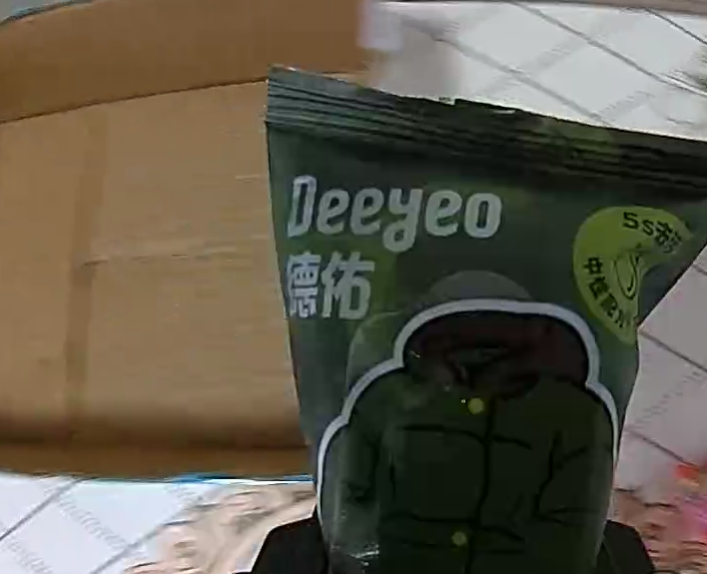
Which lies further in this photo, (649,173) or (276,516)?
(276,516)

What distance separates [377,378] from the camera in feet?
0.248

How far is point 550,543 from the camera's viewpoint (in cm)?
7.2

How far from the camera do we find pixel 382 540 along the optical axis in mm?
76

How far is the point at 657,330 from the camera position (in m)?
0.339

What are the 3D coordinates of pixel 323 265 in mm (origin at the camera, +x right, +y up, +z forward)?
(-4, 3, 79)

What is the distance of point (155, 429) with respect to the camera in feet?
1.161

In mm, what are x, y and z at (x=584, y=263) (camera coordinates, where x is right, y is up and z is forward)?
(28, 3, 71)

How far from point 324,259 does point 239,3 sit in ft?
0.888

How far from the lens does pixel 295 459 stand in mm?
329

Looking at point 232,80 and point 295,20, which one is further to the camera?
point 232,80

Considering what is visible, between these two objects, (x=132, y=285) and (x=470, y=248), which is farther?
(x=132, y=285)

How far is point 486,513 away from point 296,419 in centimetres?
28.1

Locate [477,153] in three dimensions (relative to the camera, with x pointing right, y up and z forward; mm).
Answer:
(15, 17, 73)

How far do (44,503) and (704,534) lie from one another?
426mm

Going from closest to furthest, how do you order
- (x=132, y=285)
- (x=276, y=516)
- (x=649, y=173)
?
(x=649, y=173), (x=276, y=516), (x=132, y=285)

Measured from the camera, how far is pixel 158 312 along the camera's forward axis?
1.212 feet

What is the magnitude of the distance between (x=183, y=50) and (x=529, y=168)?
1.032 feet

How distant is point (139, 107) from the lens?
0.398 metres

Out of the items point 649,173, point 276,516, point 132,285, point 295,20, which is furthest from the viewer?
point 132,285

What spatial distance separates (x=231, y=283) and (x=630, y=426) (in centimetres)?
25.6

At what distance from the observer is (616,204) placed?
0.071m
